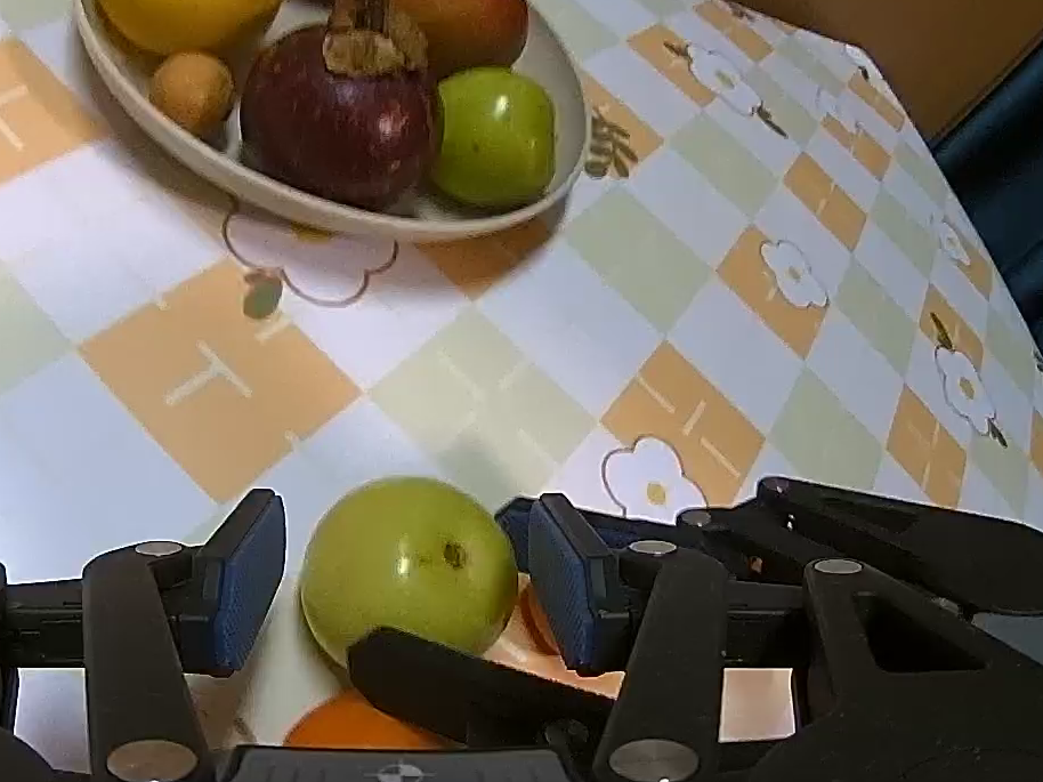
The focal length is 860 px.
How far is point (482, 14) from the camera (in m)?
0.27
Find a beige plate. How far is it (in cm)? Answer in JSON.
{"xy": [403, 224], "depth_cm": 23.4}
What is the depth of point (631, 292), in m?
0.30
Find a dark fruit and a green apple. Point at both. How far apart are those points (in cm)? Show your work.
Dark fruit: at (339, 105), depth ≈ 21.8 cm
Green apple: at (403, 554), depth ≈ 15.9 cm
Gap across the image ≈ 10.1 cm
Depth gap = 21.8 − 15.9 = 5.9 cm
Straight-line distance = √(gap across the image² + depth gap²) = √(10.1² + 5.9²) = 11.7 cm
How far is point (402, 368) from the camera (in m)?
0.24
